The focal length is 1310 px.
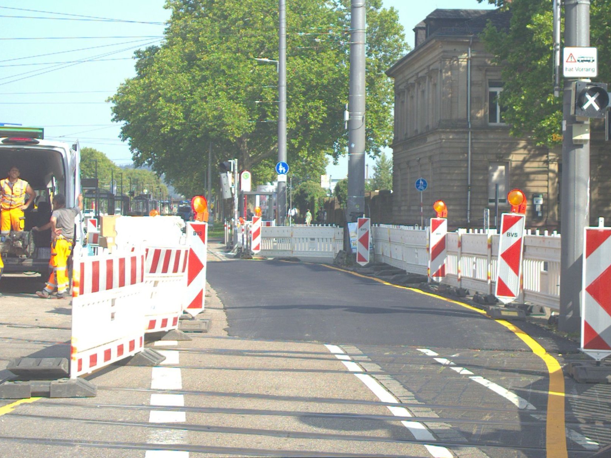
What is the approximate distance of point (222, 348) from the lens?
43.7 ft

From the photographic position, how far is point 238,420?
8858 mm

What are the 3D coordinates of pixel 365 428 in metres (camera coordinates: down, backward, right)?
(1.31, -8.71, 0.40)

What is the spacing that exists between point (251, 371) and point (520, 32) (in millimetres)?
47649

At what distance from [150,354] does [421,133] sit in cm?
5991

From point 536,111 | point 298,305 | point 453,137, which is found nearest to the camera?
point 298,305

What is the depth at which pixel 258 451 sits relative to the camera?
7720 mm

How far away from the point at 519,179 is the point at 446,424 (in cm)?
5537

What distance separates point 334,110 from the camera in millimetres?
79105

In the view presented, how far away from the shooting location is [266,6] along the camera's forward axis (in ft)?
260

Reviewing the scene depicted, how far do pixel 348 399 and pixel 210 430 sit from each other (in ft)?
5.06

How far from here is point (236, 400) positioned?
31.8 ft

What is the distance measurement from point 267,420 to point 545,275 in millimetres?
9348

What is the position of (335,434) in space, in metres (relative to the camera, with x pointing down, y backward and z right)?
(1.31, -8.38, 0.19)

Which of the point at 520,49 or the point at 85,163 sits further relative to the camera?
the point at 520,49

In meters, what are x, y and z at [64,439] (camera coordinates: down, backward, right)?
(1.30, -8.14, -1.50)

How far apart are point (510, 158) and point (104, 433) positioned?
184ft

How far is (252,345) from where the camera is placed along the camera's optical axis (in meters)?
13.6

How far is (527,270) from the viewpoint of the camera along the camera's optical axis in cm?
1630

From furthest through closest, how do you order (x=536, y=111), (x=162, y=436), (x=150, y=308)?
(x=536, y=111)
(x=150, y=308)
(x=162, y=436)

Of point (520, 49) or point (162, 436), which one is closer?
point (162, 436)

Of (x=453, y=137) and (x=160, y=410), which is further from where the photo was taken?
(x=453, y=137)

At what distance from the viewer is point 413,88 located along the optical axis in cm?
7495
